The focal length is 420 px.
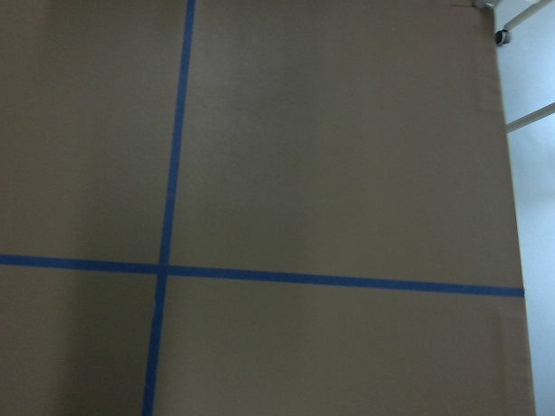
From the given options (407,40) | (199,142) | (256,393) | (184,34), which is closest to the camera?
(256,393)

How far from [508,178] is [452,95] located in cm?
12.6

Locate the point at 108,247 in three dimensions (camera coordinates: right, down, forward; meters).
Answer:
(-0.177, 0.042, 0.441)

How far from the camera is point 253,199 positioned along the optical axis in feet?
1.547

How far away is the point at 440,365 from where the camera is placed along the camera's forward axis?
0.448 metres

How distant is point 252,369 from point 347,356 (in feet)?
0.330

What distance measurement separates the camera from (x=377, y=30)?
54.9cm

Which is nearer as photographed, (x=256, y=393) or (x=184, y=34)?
(x=256, y=393)

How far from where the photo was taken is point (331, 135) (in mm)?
503

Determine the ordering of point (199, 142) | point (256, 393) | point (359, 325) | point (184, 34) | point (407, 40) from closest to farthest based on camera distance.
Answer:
1. point (256, 393)
2. point (359, 325)
3. point (199, 142)
4. point (184, 34)
5. point (407, 40)

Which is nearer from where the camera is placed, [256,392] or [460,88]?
[256,392]

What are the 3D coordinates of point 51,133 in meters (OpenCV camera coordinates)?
(-0.250, -0.082, 0.465)

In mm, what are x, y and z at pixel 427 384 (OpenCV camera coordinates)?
(159, 188, 441)

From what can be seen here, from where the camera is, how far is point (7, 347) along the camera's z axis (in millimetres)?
406

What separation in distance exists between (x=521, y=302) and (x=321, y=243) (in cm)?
24.2

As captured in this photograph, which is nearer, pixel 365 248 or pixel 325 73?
pixel 365 248

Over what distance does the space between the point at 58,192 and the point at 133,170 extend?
0.264 feet

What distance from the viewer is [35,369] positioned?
1.325 feet

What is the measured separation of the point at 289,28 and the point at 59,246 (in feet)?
1.233

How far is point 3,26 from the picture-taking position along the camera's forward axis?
49.1cm

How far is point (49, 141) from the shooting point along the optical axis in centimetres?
46.2

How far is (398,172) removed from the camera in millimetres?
500

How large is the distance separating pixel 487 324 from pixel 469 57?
1.128 ft
